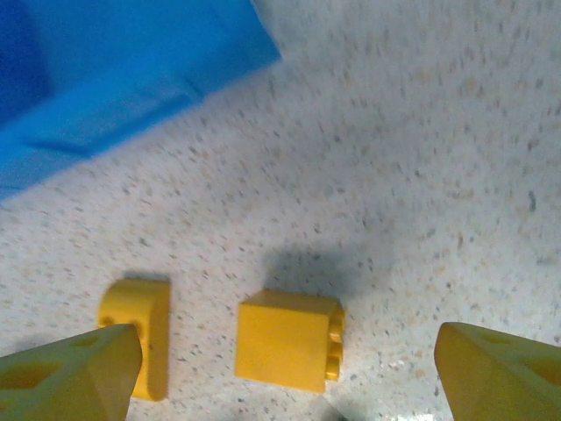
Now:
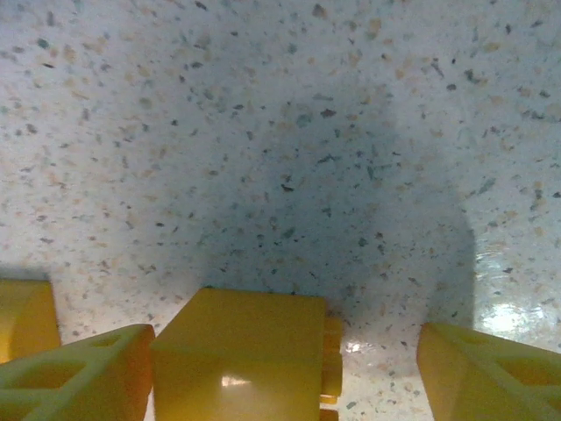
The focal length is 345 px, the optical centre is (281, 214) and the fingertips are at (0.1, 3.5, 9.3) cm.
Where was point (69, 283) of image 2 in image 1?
[181, 284]
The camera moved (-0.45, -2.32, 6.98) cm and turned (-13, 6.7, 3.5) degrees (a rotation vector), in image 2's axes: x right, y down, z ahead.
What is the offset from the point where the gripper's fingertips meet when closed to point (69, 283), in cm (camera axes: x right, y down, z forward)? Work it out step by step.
Same point in image 1: (181, 284)
Lens distortion: small
Corrected for the turn = (181, 284) rotated by (13, -6.7, -3.5) degrees = (140, 213)
Disparity in x = 140 - 69 = 71 px
Pixels from centre = 140 - 281 = -141 px
Depth = (focal length × move right - pixels from centre × move ahead) / disparity = (345 × (-0.45) - (-141) × 6.98) / 71 = (-155.25 - (-984.18)) / 71 = 828.93 / 71 = 11.7 cm
Right of the camera = (x - centre x) × depth / focal length = (69 - 281) × 11.7 / 345 = -7.2 cm
Down from the camera = (y - centre y) × depth / focal length = (283 - 214) × 11.7 / 345 = 2.3 cm
From the fingertips = (right, down, depth) - fingertips = (-7.2, 2.3, 11.7) - (0.1, 3.5, 9.3) = (-7.3, -1.2, 2.4) cm
If I closed now, would that point be between the fingertips? no
